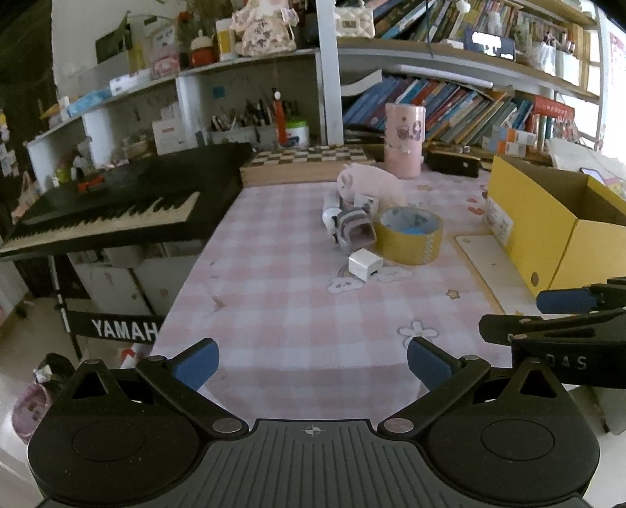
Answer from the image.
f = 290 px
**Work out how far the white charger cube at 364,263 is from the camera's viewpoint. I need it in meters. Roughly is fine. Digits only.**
0.32

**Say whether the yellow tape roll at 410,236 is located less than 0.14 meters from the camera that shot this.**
No.

